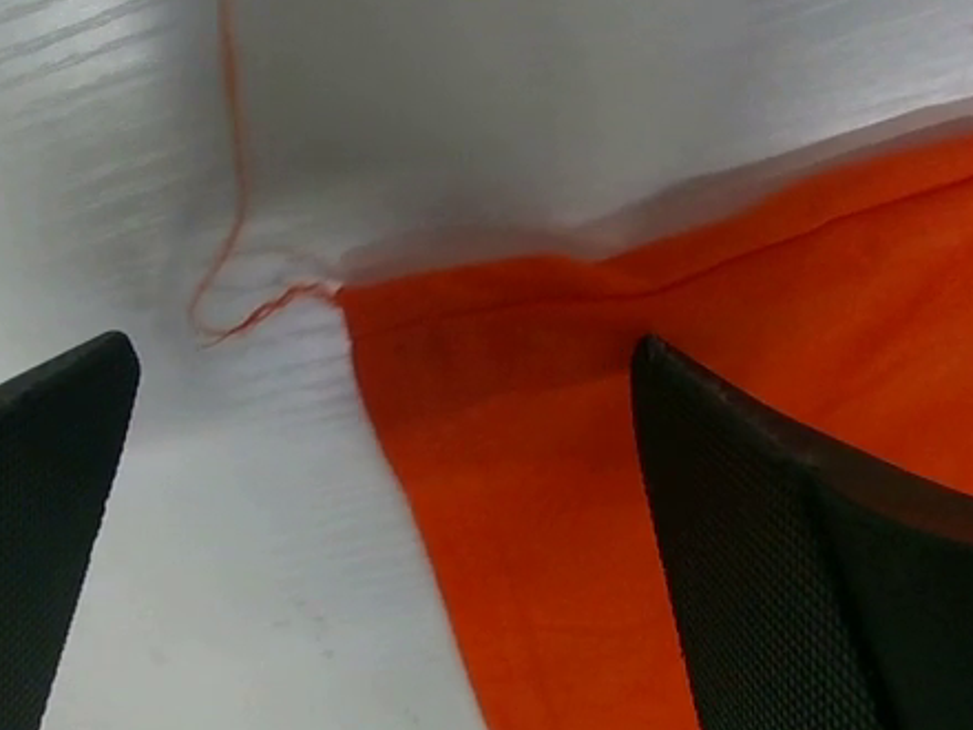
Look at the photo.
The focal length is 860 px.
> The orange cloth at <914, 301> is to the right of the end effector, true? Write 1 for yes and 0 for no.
1
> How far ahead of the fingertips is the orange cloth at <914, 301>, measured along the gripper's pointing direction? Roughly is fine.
Close to 1 centimeter.
